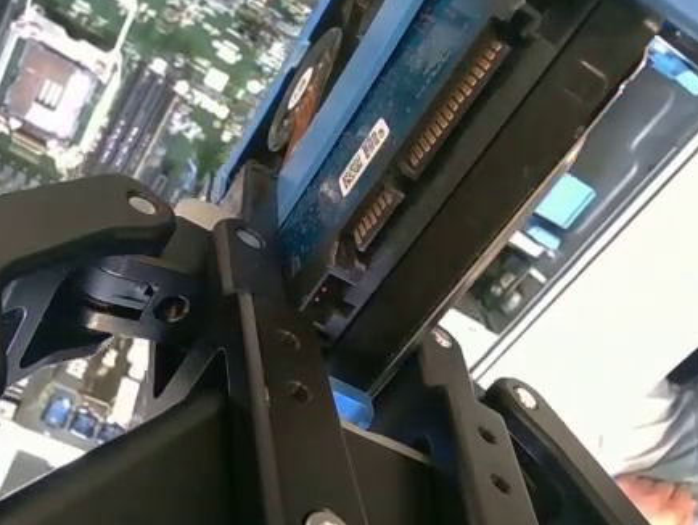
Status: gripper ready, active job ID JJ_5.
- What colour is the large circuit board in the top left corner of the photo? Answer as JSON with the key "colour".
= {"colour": "green"}
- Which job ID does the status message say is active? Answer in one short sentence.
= The active job ID is JJ_5.
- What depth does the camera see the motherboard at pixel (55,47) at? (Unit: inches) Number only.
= 16.3
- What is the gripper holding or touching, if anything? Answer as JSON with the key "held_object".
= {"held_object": "hard drive in a blue frame"}
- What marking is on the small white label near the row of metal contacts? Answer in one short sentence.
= The white label has dark printed characters on it.
